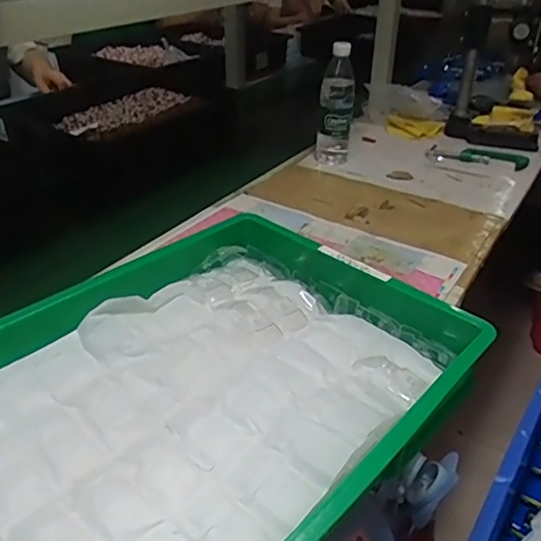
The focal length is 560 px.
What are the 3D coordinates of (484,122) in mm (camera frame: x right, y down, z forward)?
(475, -329, 1238)

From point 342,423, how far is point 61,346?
28.9 centimetres

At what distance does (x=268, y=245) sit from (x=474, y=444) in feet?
3.444

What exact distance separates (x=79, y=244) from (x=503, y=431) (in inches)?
45.48

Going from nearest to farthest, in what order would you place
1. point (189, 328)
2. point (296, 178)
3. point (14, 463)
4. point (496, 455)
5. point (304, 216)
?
point (14, 463), point (189, 328), point (304, 216), point (296, 178), point (496, 455)

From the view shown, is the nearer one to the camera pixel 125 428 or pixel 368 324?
pixel 125 428

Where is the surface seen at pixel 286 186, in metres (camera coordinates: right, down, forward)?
(0.029, -0.155, 1.028)

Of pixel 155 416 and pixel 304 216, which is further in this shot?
pixel 304 216

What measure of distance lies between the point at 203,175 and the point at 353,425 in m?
0.974

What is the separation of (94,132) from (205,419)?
2.656 feet

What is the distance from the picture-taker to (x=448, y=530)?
125.1 cm

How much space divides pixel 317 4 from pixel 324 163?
1.611m

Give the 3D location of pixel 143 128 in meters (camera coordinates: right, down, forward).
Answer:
(-0.273, -0.305, 1.201)

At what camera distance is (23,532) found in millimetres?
399

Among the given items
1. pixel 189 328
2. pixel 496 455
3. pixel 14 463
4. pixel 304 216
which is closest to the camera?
pixel 14 463

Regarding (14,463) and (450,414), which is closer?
(14,463)

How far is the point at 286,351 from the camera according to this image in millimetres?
566

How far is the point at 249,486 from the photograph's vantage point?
1.421 ft

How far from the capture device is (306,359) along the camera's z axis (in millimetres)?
556

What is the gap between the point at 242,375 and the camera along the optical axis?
0.526 meters

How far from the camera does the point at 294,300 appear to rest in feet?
2.124

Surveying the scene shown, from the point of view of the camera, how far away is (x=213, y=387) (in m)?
0.518

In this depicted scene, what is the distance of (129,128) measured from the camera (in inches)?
46.18
